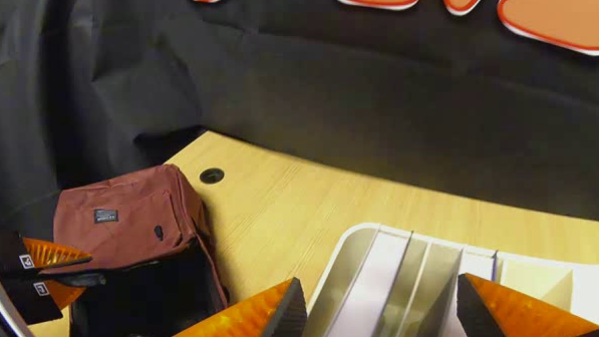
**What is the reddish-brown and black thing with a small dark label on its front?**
A bag, likely a backpack

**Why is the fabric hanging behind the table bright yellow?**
The fabric behind the table isn't yellow; it's black.

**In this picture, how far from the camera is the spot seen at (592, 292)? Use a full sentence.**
The distance between the camera and the spot seen at (592, 292) comes out to 0.189 m.

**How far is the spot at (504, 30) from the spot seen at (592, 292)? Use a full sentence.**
The distance separating the spot at (504, 30) and the spot seen at (592, 292) is roughly 0.339 m.

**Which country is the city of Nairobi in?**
Kenya

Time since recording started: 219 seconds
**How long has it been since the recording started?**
It has been 219 seconds since the recording started.

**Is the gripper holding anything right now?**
No, it doesn't appear to be holding anything

